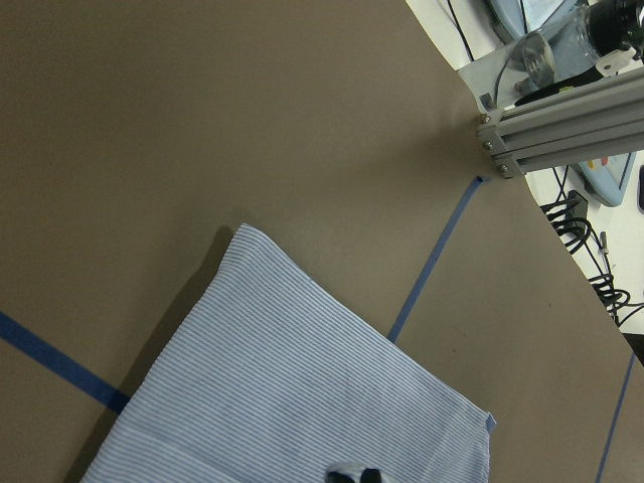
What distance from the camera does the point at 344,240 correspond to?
372 mm

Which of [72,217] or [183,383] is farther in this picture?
[183,383]

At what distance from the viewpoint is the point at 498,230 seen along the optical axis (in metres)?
0.495

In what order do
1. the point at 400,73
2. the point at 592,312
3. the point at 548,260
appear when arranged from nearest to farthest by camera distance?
1. the point at 400,73
2. the point at 548,260
3. the point at 592,312

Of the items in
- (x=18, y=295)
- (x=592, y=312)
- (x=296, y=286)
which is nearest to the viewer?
(x=18, y=295)

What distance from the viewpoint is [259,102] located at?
33.6 cm

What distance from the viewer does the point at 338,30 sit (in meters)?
0.383

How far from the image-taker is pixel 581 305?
0.589 meters

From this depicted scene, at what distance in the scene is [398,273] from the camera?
1.330 feet

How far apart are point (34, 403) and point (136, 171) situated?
0.138 meters

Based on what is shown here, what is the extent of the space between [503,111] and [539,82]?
108 mm

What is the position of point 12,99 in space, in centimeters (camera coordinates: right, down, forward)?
(-16.5, -7.7, 24.8)

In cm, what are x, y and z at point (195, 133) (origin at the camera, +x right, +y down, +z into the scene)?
(-8.3, -7.3, 30.6)

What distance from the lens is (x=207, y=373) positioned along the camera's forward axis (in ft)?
0.955

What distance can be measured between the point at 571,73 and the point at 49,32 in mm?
486

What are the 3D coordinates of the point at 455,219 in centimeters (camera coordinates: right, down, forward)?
(12.9, -2.4, 45.4)

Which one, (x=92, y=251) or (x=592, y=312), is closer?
(x=92, y=251)

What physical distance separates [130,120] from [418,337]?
0.940ft

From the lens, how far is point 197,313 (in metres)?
0.288

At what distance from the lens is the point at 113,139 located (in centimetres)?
27.6

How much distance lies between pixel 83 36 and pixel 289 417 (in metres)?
0.274

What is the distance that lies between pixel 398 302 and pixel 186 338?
191 millimetres

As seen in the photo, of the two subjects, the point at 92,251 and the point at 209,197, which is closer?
the point at 92,251
